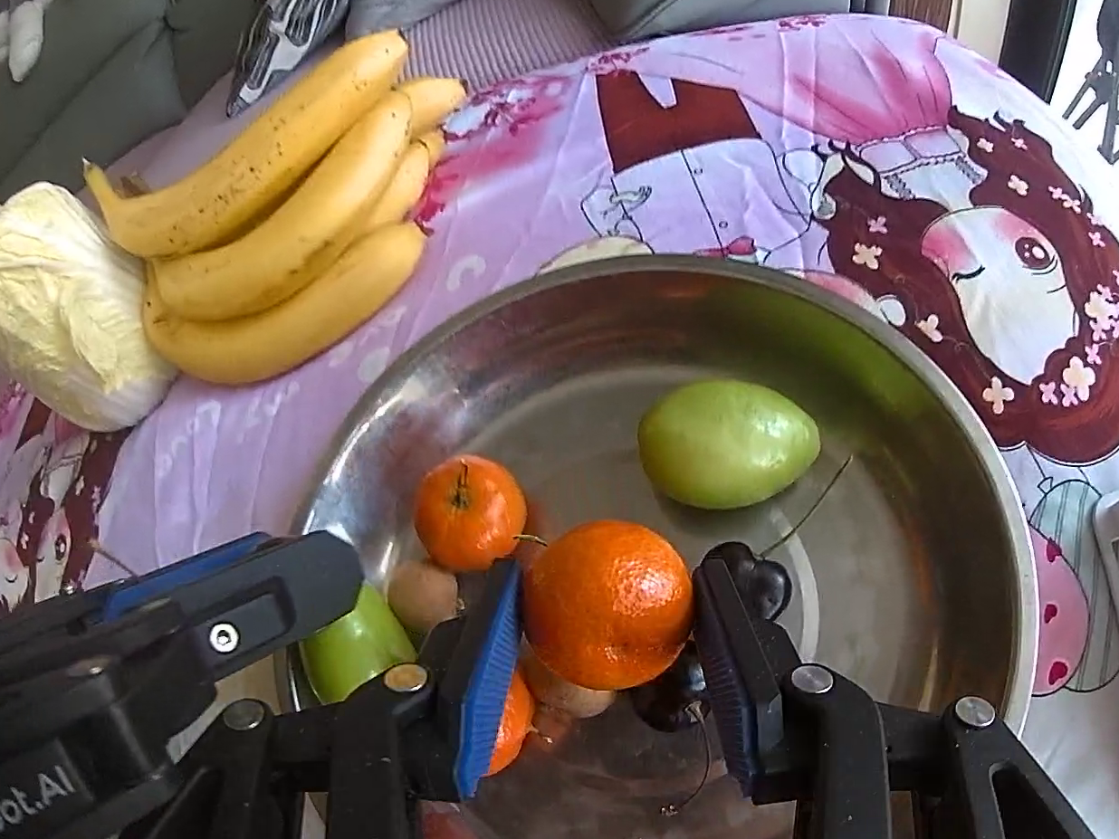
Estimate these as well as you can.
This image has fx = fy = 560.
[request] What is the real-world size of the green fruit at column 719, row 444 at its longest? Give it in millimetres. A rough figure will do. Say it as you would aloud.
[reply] Fifty-five millimetres.
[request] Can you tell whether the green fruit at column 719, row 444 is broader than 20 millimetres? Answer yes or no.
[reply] Yes.
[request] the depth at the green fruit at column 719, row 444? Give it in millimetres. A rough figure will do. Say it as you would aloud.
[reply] One hundred fifty-three millimetres.
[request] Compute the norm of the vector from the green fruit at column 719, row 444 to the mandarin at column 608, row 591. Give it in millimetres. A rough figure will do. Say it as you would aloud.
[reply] Sixty-three millimetres.
